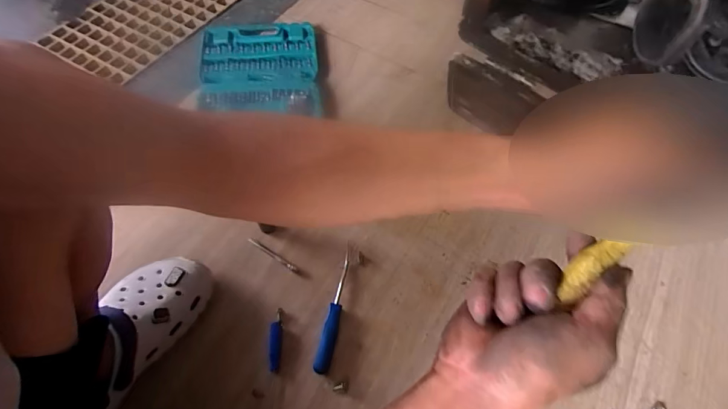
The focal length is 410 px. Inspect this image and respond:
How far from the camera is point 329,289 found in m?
0.644

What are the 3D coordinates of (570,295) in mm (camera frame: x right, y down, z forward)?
(129, 57, 256)

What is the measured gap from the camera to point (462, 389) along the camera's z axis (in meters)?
0.244

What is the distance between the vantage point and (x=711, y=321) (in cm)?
65.2

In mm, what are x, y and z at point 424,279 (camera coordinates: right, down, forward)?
(97, 119, 657)

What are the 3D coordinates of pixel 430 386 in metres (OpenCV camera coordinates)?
(0.042, 0.114, 0.256)

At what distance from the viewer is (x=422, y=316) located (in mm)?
613

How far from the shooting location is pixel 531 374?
22.5cm

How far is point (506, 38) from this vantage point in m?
0.347

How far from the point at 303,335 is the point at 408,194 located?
39.4 centimetres

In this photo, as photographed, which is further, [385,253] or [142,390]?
[385,253]

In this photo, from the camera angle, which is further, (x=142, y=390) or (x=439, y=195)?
(x=142, y=390)

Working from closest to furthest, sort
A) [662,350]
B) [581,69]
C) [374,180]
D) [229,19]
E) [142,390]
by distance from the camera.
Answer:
[374,180] → [581,69] → [142,390] → [662,350] → [229,19]

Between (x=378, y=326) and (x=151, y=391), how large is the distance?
325 millimetres

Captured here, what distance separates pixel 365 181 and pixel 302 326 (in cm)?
39.0

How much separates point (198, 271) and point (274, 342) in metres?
0.152

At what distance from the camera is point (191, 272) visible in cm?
59.5

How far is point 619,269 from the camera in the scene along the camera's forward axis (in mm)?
256

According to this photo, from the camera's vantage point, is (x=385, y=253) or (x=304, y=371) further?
(x=385, y=253)

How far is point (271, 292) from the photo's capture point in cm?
63.6

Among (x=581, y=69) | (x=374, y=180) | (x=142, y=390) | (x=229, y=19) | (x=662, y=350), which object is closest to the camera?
(x=374, y=180)

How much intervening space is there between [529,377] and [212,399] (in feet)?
1.564

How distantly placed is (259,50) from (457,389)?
2.773 feet
